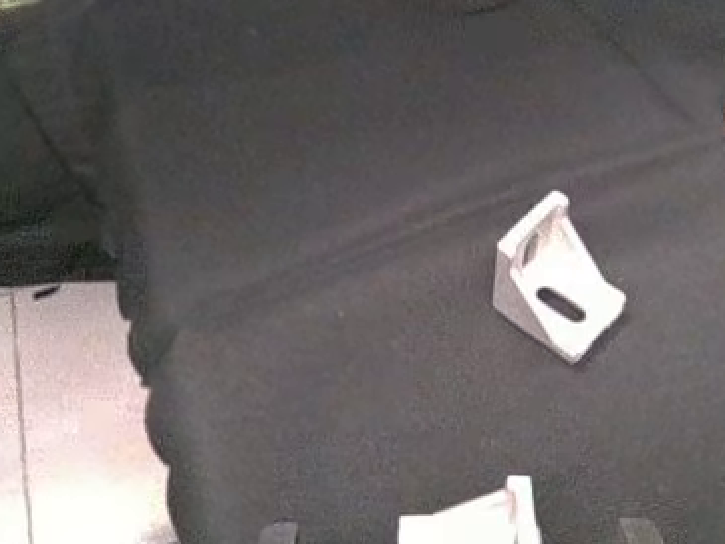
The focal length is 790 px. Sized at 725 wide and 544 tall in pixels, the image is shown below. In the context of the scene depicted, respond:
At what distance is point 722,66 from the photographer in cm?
38.2

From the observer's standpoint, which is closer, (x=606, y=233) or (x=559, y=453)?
(x=559, y=453)

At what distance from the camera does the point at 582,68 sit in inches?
15.22

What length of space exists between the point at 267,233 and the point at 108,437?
794 mm

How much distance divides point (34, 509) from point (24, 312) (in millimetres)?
304

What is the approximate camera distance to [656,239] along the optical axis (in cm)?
32.2

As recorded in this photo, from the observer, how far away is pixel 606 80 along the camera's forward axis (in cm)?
38.1

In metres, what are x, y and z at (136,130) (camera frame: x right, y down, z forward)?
(-0.108, -0.068, 0.380)

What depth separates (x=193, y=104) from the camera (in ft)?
1.270

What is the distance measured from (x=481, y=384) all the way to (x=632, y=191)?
0.386 feet

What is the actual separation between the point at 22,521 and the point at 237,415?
83.4 cm

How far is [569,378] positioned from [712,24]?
0.230 metres

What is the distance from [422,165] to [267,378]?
12.3cm

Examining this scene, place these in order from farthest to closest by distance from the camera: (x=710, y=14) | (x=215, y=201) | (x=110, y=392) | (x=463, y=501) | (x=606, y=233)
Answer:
(x=110, y=392), (x=710, y=14), (x=215, y=201), (x=606, y=233), (x=463, y=501)

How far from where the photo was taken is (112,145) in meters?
0.382

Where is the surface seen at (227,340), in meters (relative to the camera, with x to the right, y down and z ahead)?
(-0.052, 0.027, 0.307)

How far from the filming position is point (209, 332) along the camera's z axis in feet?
1.019

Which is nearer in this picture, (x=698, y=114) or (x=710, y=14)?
(x=698, y=114)

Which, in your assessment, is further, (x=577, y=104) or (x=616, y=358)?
(x=577, y=104)

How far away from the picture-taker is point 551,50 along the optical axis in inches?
15.59

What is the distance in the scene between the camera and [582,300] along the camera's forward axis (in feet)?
0.981

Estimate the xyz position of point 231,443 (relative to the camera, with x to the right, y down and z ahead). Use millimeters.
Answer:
(-47, 62, 283)

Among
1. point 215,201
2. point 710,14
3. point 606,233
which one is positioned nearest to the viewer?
point 606,233
